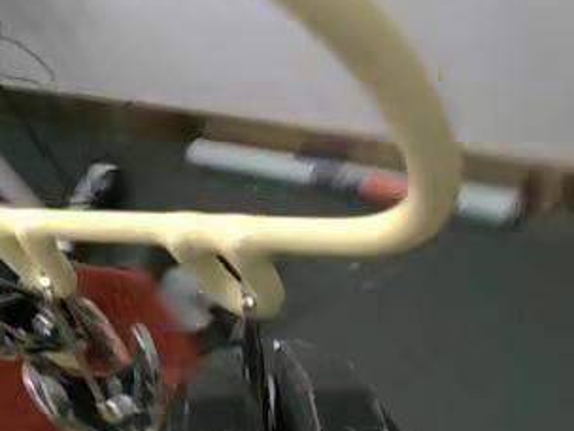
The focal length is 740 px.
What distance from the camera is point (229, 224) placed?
93 mm

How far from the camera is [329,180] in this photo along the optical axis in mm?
1284

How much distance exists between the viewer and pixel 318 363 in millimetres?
87

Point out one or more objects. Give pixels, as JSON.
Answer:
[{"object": "end clip", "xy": [253, 335]}]

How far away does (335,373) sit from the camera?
0.085m

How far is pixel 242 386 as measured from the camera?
0.268 feet
